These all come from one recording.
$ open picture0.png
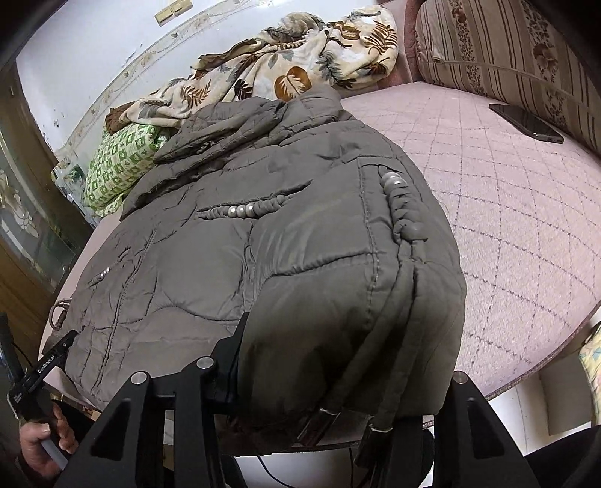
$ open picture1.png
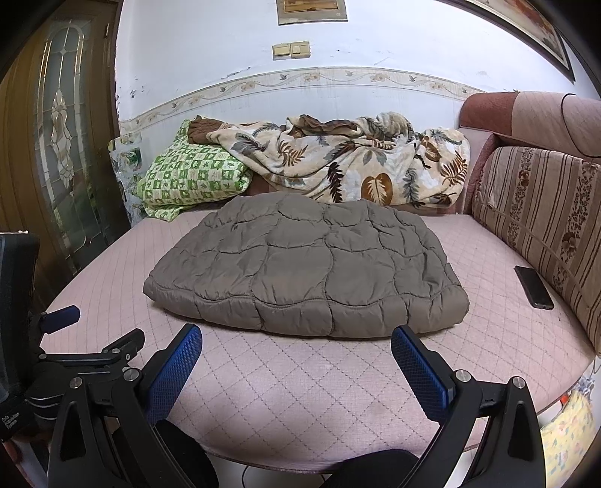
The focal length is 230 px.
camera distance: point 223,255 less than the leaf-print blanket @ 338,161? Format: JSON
{"result": true}
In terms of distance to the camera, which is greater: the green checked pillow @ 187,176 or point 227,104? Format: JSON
{"result": "point 227,104"}
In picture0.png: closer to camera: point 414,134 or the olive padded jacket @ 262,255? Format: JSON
{"result": "olive padded jacket @ 262,255"}
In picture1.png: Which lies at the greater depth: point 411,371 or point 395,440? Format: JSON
{"result": "point 395,440"}
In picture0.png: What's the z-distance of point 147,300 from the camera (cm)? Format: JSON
{"result_cm": 15}
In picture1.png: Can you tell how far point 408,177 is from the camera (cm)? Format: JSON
{"result_cm": 67}
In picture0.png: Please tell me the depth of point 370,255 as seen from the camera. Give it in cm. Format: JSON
{"result_cm": 7}
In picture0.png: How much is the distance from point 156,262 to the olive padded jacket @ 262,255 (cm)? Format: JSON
{"result_cm": 11}
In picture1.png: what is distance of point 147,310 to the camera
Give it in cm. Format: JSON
{"result_cm": 38}
